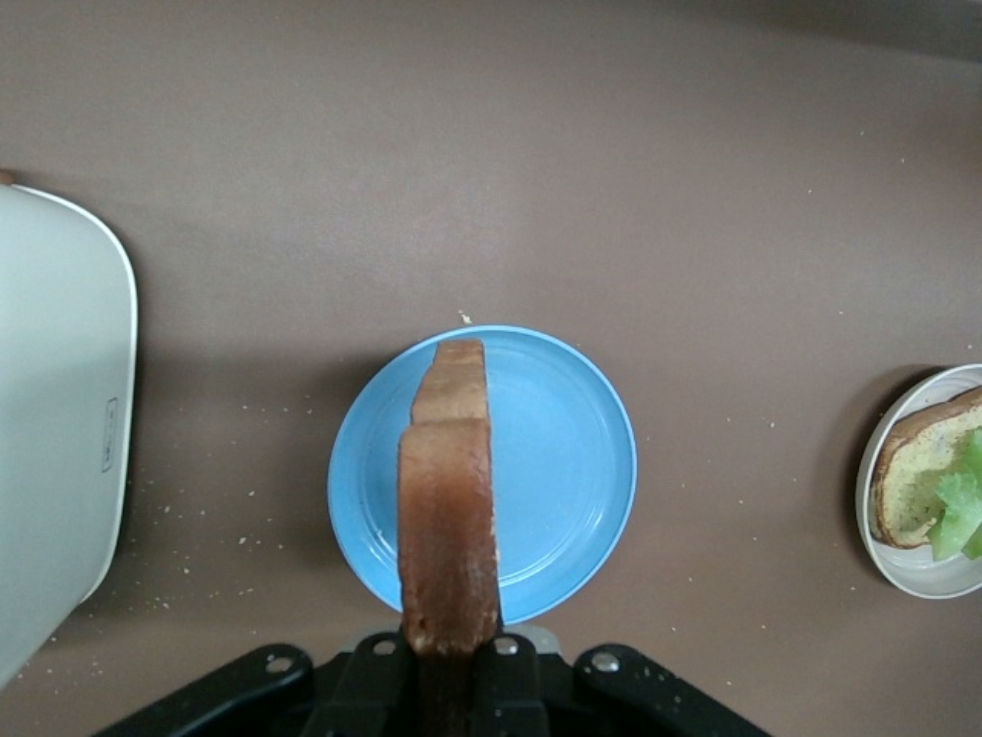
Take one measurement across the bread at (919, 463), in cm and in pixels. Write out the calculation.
Physical span ≈ 12.3 cm
Edges: (883, 542), (947, 402)
Span in pixels = √((947 − 883)² + (542 − 402)²) = 154 px
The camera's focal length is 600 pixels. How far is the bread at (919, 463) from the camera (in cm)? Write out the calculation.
Depth = focal length × physical span / span in pixels = 600 × 12.3 / 154 = 47.9 cm
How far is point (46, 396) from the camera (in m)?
0.229
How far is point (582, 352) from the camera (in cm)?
40.3
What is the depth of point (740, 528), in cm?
45.9
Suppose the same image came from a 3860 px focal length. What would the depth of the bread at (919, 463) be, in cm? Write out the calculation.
Depth = focal length × physical span / span in pixels = 3860 × 12.3 / 154 = 308.3 cm
